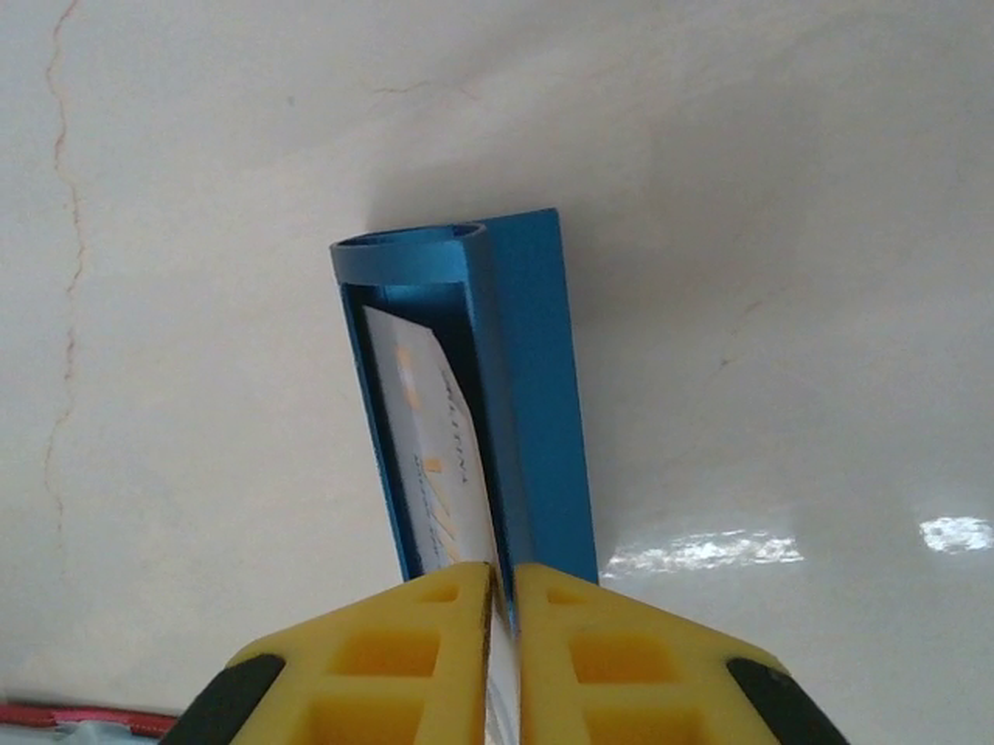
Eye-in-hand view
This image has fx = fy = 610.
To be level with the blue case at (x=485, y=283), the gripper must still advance 0.018 m.
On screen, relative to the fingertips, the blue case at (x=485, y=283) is higher.
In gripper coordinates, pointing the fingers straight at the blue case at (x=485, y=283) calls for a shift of 0.003 m left and 0.043 m up.
